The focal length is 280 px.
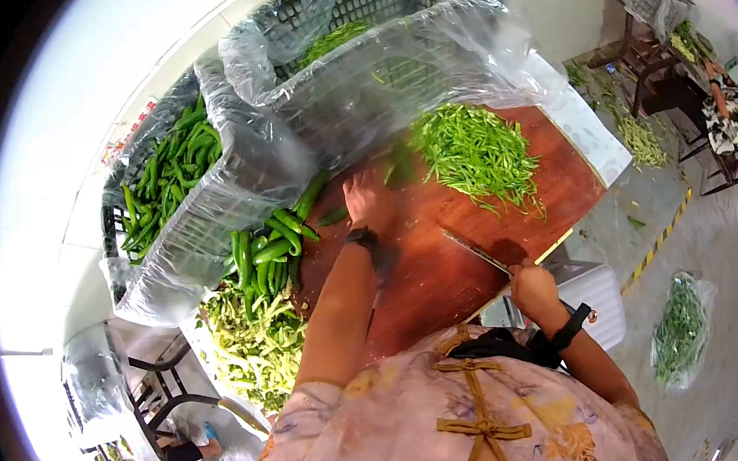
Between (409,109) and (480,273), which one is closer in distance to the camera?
(480,273)

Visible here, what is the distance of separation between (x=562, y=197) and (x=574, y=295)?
15.17 inches

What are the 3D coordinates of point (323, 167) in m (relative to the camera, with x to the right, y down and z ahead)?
(-0.099, -0.134, 0.567)

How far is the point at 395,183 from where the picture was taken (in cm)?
54.5

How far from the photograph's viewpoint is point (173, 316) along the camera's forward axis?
491 mm

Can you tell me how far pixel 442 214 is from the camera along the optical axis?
52.7cm

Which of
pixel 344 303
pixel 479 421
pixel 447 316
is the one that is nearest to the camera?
pixel 479 421

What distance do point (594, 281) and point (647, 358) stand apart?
1.18m

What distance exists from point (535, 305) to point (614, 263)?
4.098ft

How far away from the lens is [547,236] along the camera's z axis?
0.47 m

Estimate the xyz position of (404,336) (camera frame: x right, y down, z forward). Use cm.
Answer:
(6.4, 19.8, 48.6)

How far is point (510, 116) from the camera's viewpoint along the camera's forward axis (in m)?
0.54

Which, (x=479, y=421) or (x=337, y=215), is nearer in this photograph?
(x=479, y=421)

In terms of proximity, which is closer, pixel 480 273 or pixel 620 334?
pixel 480 273

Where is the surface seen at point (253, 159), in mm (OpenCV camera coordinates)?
(-195, -120, 419)

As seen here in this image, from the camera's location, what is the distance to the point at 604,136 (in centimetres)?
48.0

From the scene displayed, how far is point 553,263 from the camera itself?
109.1 centimetres

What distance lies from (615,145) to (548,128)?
8.27 inches

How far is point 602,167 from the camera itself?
46.8 centimetres

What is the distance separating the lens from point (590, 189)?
0.46 metres

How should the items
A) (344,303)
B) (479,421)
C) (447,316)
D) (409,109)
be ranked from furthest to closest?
1. (409,109)
2. (447,316)
3. (344,303)
4. (479,421)

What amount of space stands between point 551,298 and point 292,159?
50.7cm

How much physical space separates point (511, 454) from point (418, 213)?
0.45 meters
